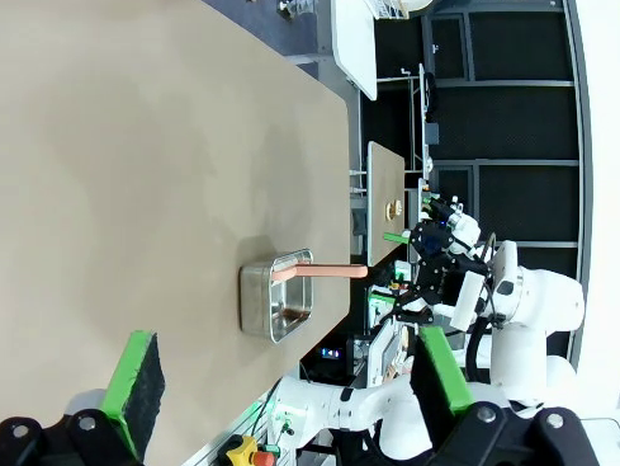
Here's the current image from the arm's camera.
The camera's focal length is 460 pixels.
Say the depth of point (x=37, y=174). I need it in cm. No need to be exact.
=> ~32 cm.
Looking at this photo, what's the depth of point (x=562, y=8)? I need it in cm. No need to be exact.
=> ~387 cm.
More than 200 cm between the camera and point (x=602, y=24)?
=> Yes.
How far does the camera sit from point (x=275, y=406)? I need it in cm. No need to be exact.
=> ~113 cm.
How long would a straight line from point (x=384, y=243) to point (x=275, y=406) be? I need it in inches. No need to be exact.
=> ~55 in.
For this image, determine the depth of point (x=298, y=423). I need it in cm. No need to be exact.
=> ~112 cm.
